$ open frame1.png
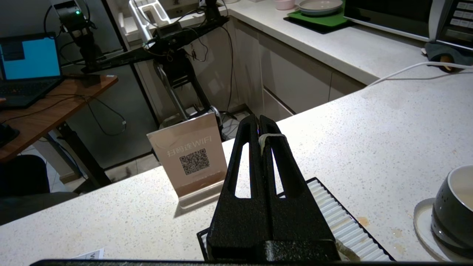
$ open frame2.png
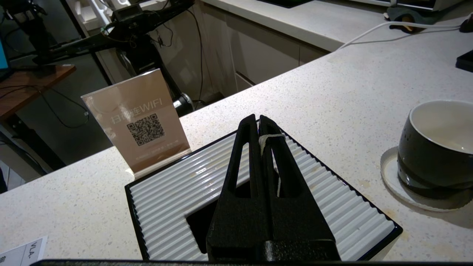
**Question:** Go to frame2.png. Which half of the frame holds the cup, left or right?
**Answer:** right

